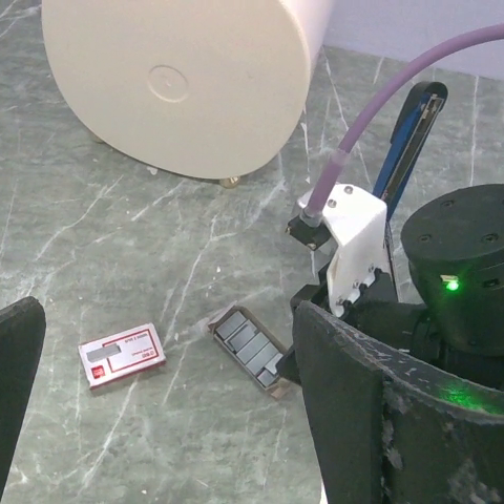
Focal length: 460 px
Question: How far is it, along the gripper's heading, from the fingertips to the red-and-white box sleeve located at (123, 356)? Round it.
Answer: 10 cm

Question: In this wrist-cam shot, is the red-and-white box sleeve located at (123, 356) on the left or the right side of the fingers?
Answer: left

